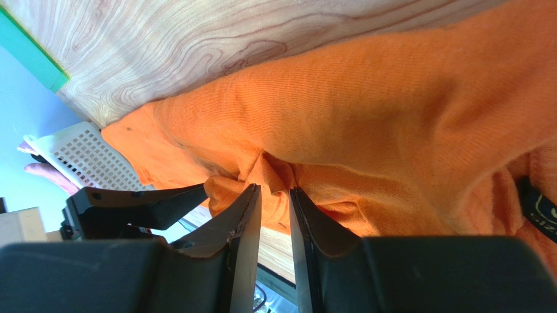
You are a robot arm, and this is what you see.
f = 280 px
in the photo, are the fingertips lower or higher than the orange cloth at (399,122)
Lower.
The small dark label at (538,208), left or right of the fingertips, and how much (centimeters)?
7.9 cm right.
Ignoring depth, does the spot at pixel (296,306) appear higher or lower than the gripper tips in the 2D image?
Lower.
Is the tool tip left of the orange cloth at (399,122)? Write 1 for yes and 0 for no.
1
